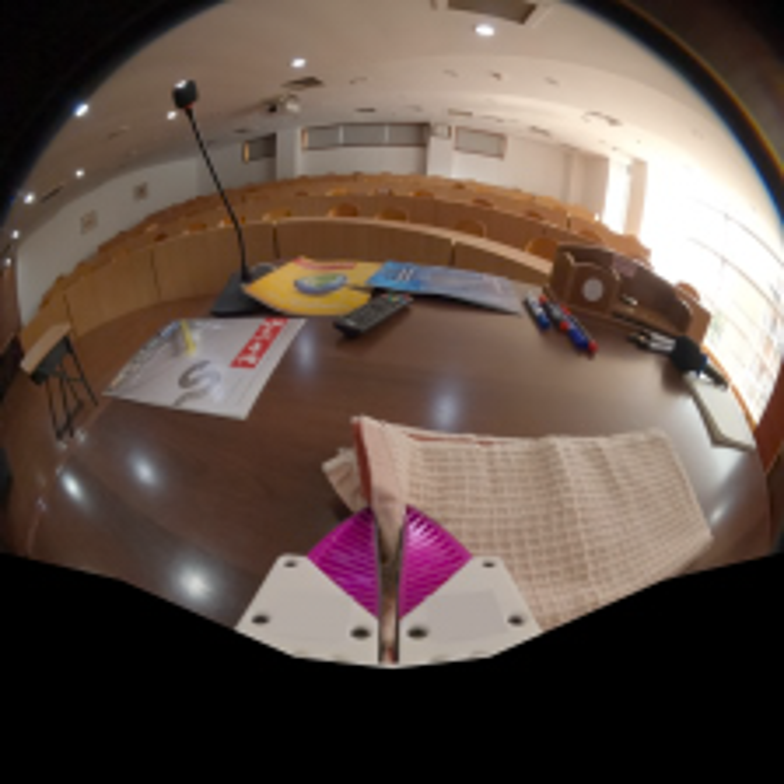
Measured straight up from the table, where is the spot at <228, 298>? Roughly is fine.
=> approx. 21 mm
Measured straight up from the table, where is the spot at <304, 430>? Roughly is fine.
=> approx. 0 mm
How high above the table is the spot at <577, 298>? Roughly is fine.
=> approx. 30 mm
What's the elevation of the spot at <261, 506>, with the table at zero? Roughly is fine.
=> approx. 0 mm
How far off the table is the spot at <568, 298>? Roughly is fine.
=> approx. 24 mm
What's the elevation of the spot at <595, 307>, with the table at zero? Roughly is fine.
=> approx. 22 mm
